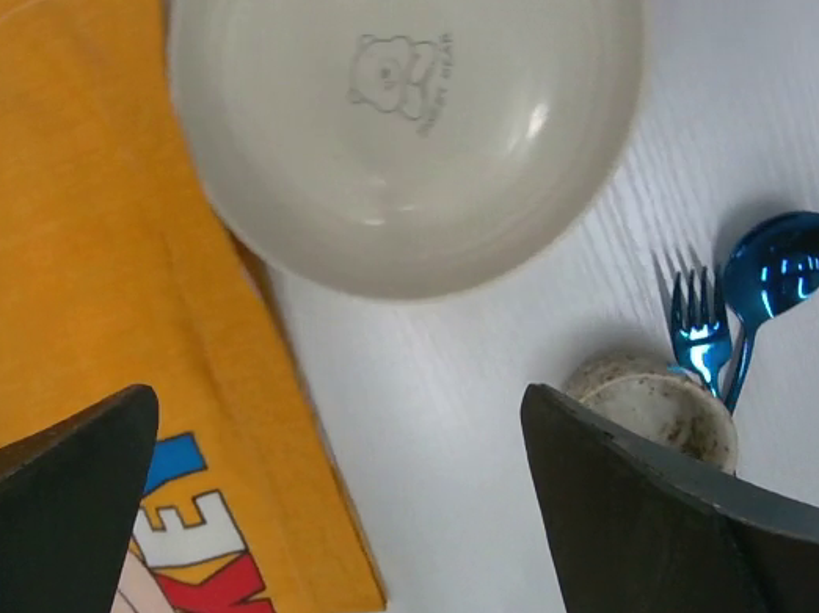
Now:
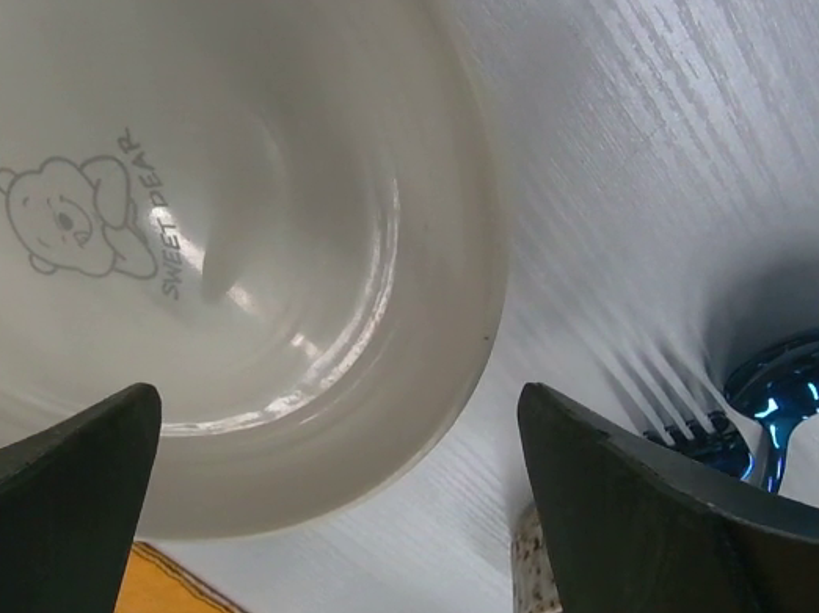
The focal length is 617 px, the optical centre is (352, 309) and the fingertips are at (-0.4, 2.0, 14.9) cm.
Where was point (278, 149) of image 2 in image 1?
[523, 67]
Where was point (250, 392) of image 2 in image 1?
[446, 197]
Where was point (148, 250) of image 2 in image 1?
[423, 102]
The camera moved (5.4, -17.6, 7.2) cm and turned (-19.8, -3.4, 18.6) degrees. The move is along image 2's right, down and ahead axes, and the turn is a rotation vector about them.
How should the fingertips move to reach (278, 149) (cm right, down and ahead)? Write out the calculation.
Match in image 1: (523, 67)
Lens distortion: small
With the camera's turn undone = (523, 67) rotated by (19.8, 3.4, -18.6) degrees = (461, -302)
Parallax in y = -302 - 149 = -451 px
Pixels from centre = -302 - 309 = -611 px
Depth = (focal length × move down - pixels from centre × move ahead) / parallax = (617 × (-17.6) - (-611) × 7.2) / (-451) = (-10859.2 - (-4399.2)) / (-451) = -6460 / (-451) = 14.3 cm
Right of the camera = (x - centre x) × depth / focal length = (278 - 352) × 14.3 / 617 = -1.7 cm
Down from the camera = (y - centre y) × depth / focal length = (149 - 309) × 14.3 / 617 = -3.7 cm
Offset = (right, down, depth) - fingertips = (-1.7, -3.7, 14.3) - (-0.4, 2.0, 14.9) = (-1.3, -5.7, -0.6) cm
Between the fingers? no
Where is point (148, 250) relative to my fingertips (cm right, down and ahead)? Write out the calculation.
Match in image 1: (423, 102)
Lens distortion: small
With the camera's turn undone = (423, 102) rotated by (19.8, 3.4, -18.6) degrees = (354, -200)
Parallax in y = -200 - 250 = -450 px
Pixels from centre = -200 - 309 = -509 px
Depth = (focal length × move down - pixels from centre × move ahead) / parallax = (617 × (-17.6) - (-509) × 7.2) / (-450) = (-10859.2 - (-3664.8)) / (-450) = -7194.4 / (-450) = 16.0 cm
Right of the camera = (x - centre x) × depth / focal length = (148 - 352) × 16.0 / 617 = -5.3 cm
Down from the camera = (y - centre y) × depth / focal length = (250 - 309) × 16.0 / 617 = -1.5 cm
Offset = (right, down, depth) - fingertips = (-5.3, -1.5, 16.0) - (-0.4, 2.0, 14.9) = (-4.9, -3.5, 1.1) cm
Between the fingers? no
